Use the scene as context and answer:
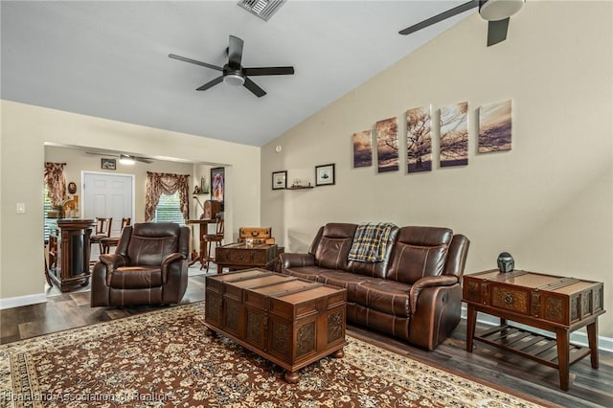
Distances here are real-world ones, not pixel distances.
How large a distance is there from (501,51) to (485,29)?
1.09 ft

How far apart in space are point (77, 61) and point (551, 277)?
511 cm

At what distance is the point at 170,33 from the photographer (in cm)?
322

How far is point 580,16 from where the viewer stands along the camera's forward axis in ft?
9.39

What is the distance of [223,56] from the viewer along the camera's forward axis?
144 inches

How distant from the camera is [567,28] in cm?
293

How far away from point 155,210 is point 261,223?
3.17 m

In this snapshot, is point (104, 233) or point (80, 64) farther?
point (104, 233)

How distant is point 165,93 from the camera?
13.9 ft

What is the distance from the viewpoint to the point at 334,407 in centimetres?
190

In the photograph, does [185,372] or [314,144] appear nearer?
[185,372]

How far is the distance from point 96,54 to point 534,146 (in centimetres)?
465

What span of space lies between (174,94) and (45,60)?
1.37 m

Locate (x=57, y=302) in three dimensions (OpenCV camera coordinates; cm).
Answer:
(-324, 128, 407)

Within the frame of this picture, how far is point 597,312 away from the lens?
235 cm

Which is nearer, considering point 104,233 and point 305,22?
point 305,22

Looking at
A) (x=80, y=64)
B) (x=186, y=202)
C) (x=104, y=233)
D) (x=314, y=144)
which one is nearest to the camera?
(x=80, y=64)

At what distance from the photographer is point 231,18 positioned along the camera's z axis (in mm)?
3146

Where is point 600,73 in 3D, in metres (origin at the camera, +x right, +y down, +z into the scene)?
(2.60, -1.16, 2.76)

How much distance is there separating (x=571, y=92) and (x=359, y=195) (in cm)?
260

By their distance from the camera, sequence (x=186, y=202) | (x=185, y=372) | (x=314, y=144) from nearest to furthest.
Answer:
(x=185, y=372) < (x=314, y=144) < (x=186, y=202)

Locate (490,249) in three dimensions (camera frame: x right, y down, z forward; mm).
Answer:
(2021, 499, 3424)

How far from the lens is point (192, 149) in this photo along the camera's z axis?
5.48m
